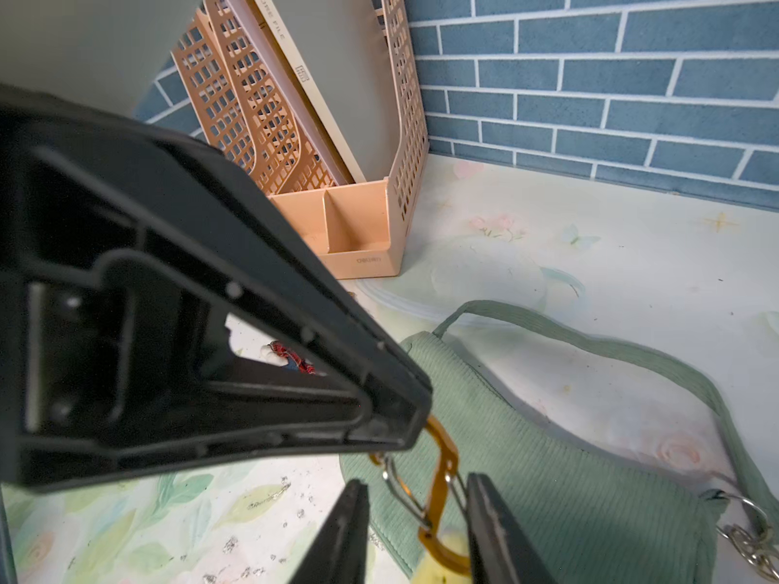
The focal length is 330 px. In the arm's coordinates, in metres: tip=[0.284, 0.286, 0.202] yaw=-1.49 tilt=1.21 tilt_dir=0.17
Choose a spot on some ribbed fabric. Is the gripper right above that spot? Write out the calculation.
Ribbed fabric: at (614, 524)
Going straight down, the gripper lands at: (411, 490)
Error right in the picture: about 0.103 m
Error up in the picture: about 0.023 m, ignoring height (the point only appears below the landing spot because of the viewpoint)
Picture right, in the arm's axes = (cos(yaw), sin(yaw)) = (cos(-1.49), sin(-1.49)) = (0.081, -0.997)
Picture up, in the arm's axes = (-sin(yaw), cos(yaw)) = (0.997, 0.081)
Move = error right * picture right + error up * picture up = 0.103 * (0.081, -0.997) + 0.023 * (0.997, 0.081) = (0.031, -0.101) m
Target = tip + move = (0.284, 0.286) + (0.031, -0.101) = (0.315, 0.185) m
Distance to move = sqrt(0.031^2 + (-0.101)^2) = 0.106 m
Lined up (within 0.02 m)? 0.106 >= 0.02, so no
